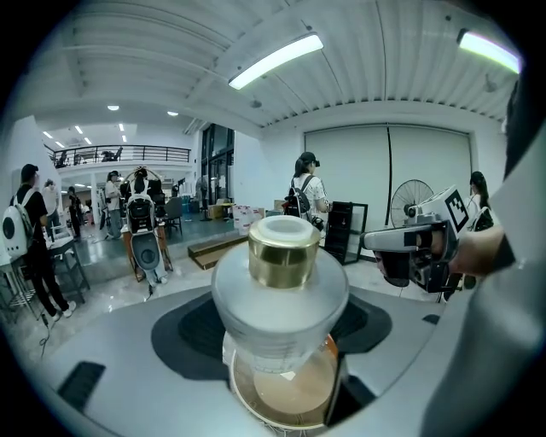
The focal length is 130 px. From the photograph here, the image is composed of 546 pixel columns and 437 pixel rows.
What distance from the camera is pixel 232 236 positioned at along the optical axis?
2.77 m

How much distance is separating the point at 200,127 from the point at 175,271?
7443mm

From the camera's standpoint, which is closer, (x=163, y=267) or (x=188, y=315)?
(x=188, y=315)

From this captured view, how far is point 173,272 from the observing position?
162.0 cm

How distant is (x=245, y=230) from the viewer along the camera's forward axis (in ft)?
9.84

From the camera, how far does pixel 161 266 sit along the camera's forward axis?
4.382ft

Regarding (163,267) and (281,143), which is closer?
(163,267)

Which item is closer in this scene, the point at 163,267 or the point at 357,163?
the point at 163,267

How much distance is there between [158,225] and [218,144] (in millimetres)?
5348

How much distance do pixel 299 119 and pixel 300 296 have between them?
3.32 meters

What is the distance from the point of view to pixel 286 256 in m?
0.06

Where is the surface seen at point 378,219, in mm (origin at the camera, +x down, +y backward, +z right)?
(8, -2083, 1979)

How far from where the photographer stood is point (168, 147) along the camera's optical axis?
5.47m

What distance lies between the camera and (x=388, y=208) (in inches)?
75.43

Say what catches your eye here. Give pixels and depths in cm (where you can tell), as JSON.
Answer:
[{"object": "container", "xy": [280, 285], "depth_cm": 6.8}, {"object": "table", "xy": [196, 394]}]

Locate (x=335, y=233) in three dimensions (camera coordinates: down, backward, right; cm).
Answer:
(25.0, -215.3, 107.7)

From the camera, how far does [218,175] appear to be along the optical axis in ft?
17.51

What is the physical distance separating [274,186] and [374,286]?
2.90 m
